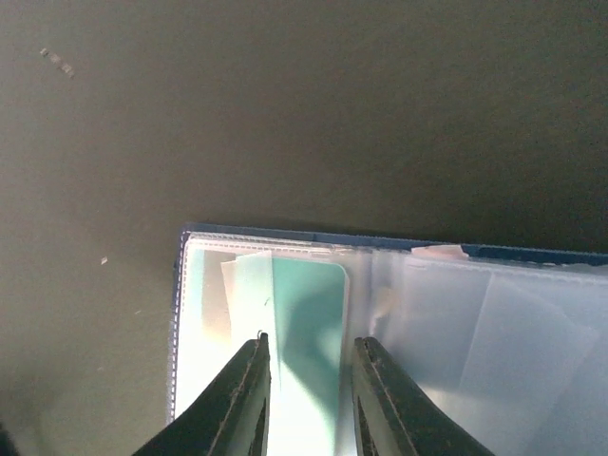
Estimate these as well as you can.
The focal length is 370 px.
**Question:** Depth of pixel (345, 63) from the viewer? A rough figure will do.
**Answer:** Approximately 11 cm

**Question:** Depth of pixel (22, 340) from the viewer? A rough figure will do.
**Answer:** Approximately 22 cm

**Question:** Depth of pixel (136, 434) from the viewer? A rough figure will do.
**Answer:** Approximately 16 cm

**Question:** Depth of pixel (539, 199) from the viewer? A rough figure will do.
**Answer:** Approximately 8 cm

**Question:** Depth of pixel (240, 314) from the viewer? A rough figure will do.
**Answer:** Approximately 11 cm

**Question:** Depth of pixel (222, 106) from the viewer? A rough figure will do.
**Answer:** Approximately 13 cm

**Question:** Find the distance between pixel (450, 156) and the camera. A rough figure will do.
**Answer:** Approximately 9 cm

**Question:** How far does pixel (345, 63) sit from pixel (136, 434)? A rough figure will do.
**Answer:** Approximately 17 cm

